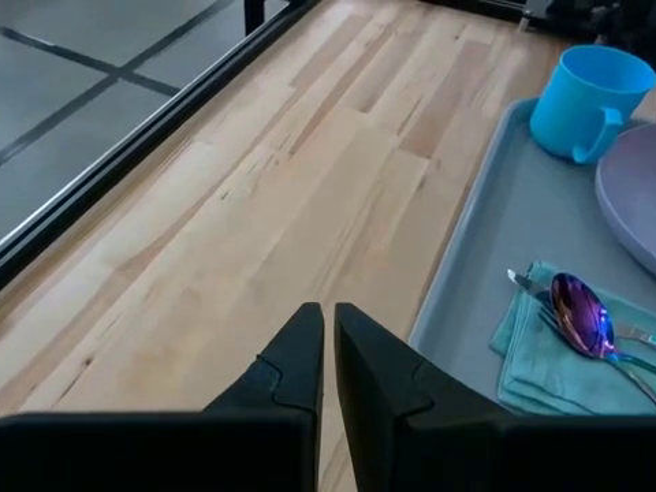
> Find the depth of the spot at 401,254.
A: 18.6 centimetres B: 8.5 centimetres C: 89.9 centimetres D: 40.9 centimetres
D
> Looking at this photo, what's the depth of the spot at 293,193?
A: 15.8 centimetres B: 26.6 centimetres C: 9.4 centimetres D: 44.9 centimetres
D
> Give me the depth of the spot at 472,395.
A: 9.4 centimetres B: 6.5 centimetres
B
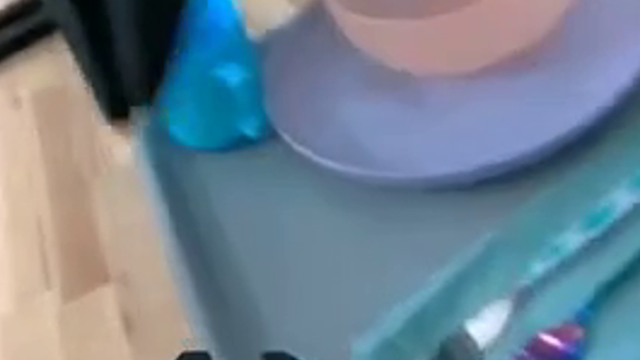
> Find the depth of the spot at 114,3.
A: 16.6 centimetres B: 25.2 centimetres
B
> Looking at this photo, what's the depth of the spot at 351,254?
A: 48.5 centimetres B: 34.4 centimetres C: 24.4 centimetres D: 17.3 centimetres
A
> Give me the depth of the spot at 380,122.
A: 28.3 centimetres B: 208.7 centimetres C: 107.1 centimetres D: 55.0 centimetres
D
